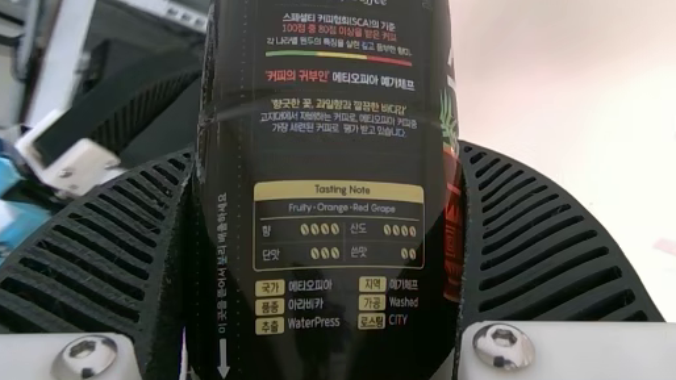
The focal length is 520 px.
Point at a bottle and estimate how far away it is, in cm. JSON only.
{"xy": [328, 264], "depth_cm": 8.9}
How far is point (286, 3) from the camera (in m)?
0.098
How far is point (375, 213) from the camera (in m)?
0.093
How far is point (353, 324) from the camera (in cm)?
8.8
